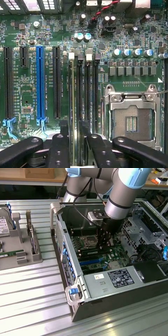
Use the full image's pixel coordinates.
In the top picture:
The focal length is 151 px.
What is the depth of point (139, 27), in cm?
19.3
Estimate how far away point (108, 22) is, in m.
0.189
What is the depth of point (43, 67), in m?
0.190
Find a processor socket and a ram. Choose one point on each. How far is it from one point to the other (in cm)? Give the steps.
Processor socket: pixel (131, 119), depth ≈ 19.4 cm
Ram: pixel (73, 100), depth ≈ 19.3 cm
Difference in the image plane ≈ 7.9 cm
Depth difference = 19.4 − 19.3 = 0.1 cm
Total distance = √(difference in the image plane² + depth difference²) = √(7.9² + 0.1²) = 7.9 cm
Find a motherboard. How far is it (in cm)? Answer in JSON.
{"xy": [29, 42], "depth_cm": 19.2}
